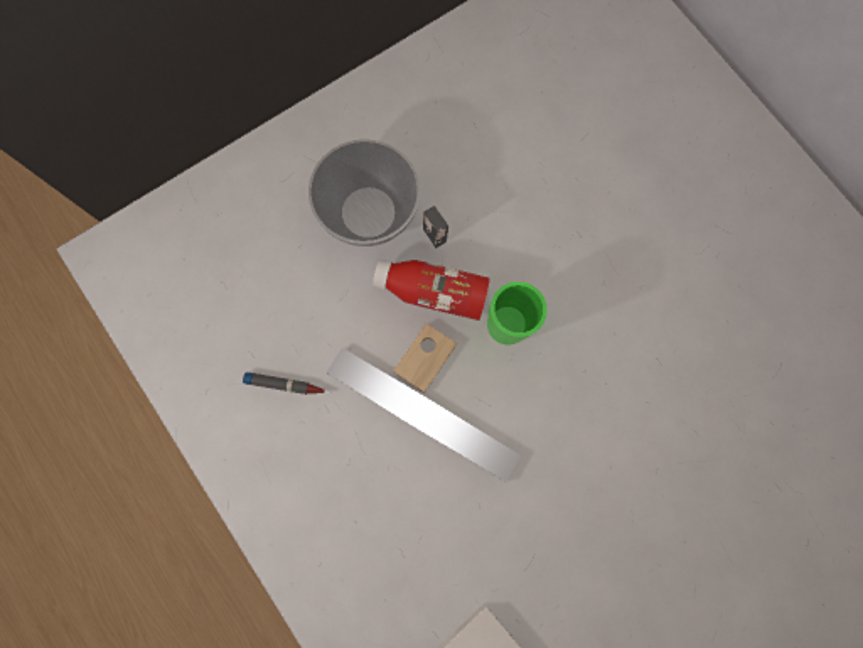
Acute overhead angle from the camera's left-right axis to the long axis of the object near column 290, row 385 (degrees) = 10
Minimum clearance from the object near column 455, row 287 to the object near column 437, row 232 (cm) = 2.6
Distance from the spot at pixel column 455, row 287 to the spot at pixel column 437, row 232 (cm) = 6.1
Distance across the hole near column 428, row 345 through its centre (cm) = 1.6
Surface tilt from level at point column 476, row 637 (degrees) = 0
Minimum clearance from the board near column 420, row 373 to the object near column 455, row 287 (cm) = 1.5
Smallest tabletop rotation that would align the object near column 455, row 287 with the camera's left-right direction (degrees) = 14
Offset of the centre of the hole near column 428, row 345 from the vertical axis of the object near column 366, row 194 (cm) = 16.3
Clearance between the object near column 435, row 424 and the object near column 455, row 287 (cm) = 7.1
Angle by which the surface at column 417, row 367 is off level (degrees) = 0
